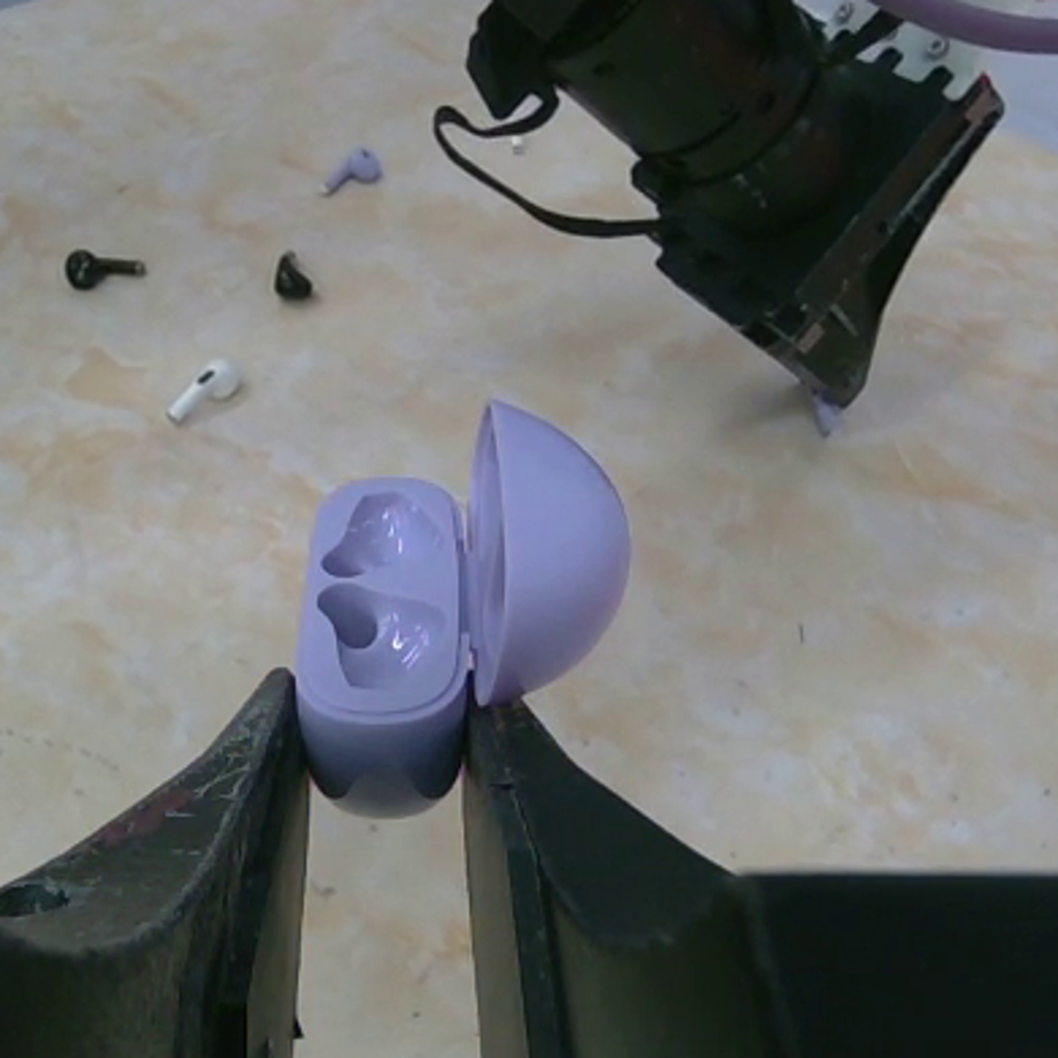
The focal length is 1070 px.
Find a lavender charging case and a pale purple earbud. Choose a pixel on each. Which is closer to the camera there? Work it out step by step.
Lavender charging case: at (421, 600), depth ≈ 13.3 cm
Pale purple earbud: at (362, 166), depth ≈ 51.0 cm
Comparison: 13.3 < 51.0
Closer to the camera: lavender charging case
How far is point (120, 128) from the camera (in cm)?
53.9
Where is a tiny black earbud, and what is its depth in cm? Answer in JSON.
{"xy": [85, 269], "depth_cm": 45.5}
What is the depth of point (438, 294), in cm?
45.8
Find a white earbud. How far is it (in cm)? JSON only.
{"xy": [218, 383], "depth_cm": 40.8}
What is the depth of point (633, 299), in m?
0.46
